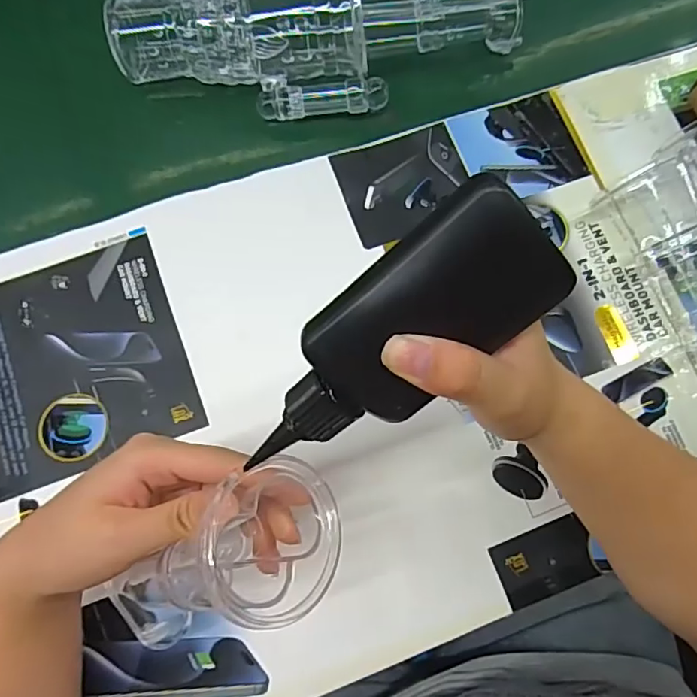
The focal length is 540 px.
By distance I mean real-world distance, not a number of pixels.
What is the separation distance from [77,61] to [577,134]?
1.422ft

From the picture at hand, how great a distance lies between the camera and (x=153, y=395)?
36.6cm

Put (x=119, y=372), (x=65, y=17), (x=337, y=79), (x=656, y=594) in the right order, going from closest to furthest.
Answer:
(x=656, y=594) < (x=119, y=372) < (x=337, y=79) < (x=65, y=17)

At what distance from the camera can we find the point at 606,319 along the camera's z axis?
371 mm

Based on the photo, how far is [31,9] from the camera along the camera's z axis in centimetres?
48.2

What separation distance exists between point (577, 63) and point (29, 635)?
1.688ft

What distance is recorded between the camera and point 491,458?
0.346 metres

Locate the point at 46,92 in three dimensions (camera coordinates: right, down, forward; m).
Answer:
(-0.258, -0.221, 0.494)

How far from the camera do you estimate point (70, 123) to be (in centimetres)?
51.3

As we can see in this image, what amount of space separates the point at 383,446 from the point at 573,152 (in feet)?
0.877

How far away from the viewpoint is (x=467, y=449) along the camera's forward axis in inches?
13.66

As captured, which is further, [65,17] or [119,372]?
[65,17]

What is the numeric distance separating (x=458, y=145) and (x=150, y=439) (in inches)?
11.83

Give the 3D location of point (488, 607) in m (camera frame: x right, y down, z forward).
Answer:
(0.087, 0.160, 0.323)

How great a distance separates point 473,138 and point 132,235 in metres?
0.258

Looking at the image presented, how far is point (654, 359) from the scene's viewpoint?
363 millimetres

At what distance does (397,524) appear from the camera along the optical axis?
1.106 ft

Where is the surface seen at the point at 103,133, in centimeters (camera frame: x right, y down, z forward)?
(-22.7, -20.1, 53.1)

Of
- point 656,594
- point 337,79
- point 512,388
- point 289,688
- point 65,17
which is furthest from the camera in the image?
point 65,17

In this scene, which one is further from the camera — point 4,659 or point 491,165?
point 491,165

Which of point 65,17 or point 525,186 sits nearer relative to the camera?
point 525,186

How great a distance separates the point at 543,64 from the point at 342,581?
417 mm

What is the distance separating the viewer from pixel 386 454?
347 millimetres
